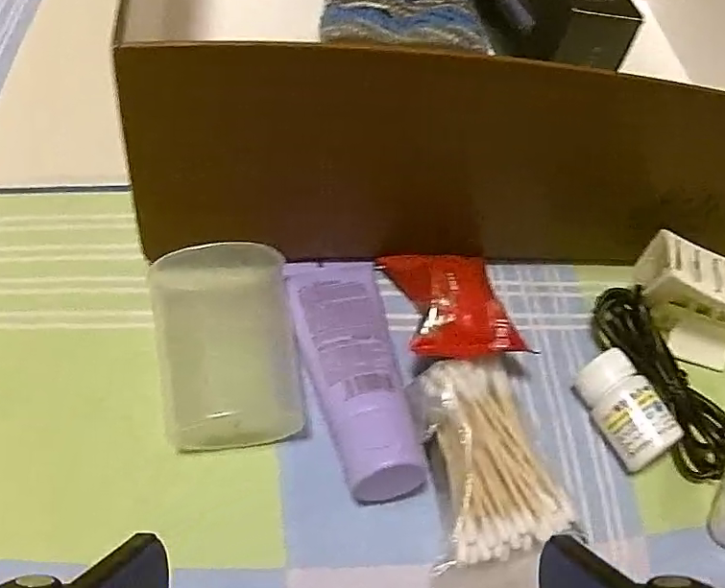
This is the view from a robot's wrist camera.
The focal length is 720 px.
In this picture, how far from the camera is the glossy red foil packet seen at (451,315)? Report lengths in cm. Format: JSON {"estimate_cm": 27.7}
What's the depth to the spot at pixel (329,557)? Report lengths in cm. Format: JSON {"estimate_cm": 24.4}
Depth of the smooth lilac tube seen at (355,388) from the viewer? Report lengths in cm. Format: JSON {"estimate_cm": 25.8}
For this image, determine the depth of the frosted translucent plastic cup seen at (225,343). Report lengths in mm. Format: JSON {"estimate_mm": 271}
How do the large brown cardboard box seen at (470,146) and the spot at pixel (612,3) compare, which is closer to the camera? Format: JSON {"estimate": "large brown cardboard box seen at (470,146)"}
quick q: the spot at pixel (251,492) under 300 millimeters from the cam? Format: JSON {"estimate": true}
